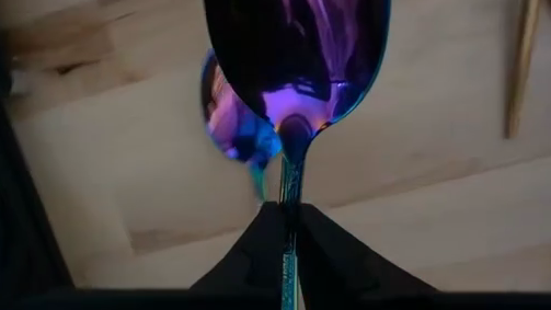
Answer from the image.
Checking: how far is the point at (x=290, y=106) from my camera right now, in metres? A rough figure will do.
0.10
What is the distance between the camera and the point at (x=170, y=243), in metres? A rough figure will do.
0.20
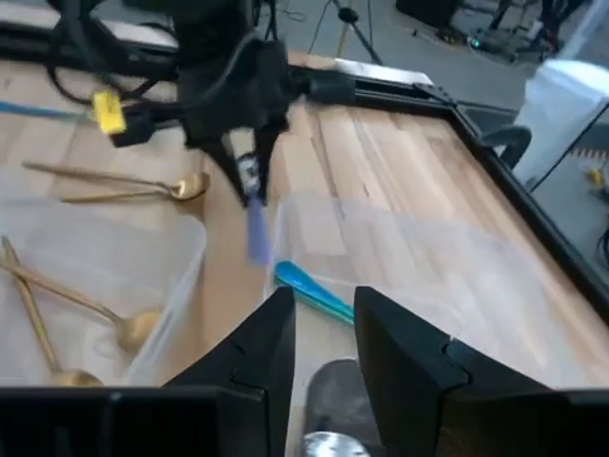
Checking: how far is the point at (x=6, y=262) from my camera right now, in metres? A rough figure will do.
0.30
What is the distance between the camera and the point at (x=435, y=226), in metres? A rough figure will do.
0.49
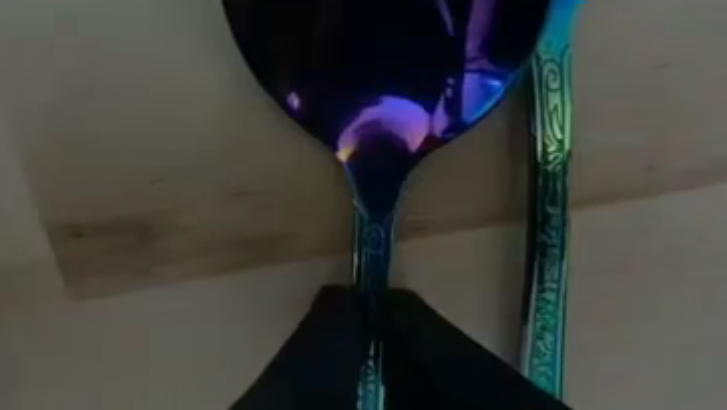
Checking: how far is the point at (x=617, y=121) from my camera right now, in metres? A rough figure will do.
0.10
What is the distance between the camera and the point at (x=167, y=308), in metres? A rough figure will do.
0.10
